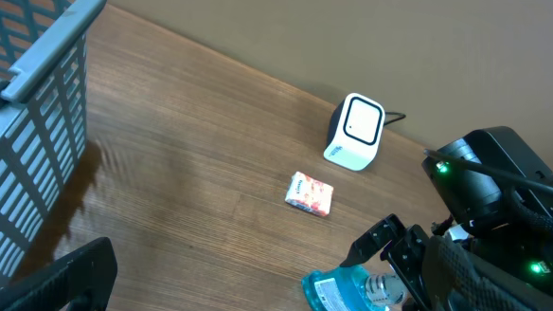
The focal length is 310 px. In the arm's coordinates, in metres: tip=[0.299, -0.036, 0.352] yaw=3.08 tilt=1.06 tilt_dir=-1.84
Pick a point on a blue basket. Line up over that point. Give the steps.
Blue basket: pixel (34, 10)
Where the gripper would land: below the image
Gap right in the image ≈ -0.196 m
Gap up in the image ≈ 0.256 m
Image right, in the arm's axes = (cos(yaw), sin(yaw)) = (cos(3.08), sin(3.08)) = (-0.998, 0.062)
Image up, in the arm's axes = (-sin(yaw), cos(yaw)) = (-0.062, -0.998)
Move = gap right × image right + gap up × image up = -0.196 × (-0.998, 0.062) + 0.256 × (-0.062, -0.998) = (0.180, -0.268) m
Goal = tip + move = (0.299, -0.036) + (0.180, -0.268) = (0.479, -0.304) m
Length of the move = √(0.180² + (-0.268)²) = 0.323 m
Already lined up (within 0.02 m)? 0.323 ≥ 0.02, so no
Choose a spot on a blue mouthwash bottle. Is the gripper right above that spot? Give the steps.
Blue mouthwash bottle: pixel (345, 291)
Where the gripper would land: below the image
Gap right in the image ≈ 0.187 m
Gap up in the image ≈ 0.025 m
Image right, in the arm's axes = (cos(yaw), sin(yaw)) = (cos(3.08), sin(3.08)) = (-0.998, 0.062)
Image up, in the arm's axes = (-sin(yaw), cos(yaw)) = (-0.062, -0.998)
Move = gap right × image right + gap up × image up = 0.187 × (-0.998, 0.062) + 0.025 × (-0.062, -0.998) = (-0.188, -0.013) m
Goal = tip + move = (0.299, -0.036) + (-0.188, -0.013) = (0.111, -0.049) m
Length of the move = √((-0.188)² + (-0.013)²) = 0.188 m
Lined up (within 0.02 m)? 0.188 ≥ 0.02, so no
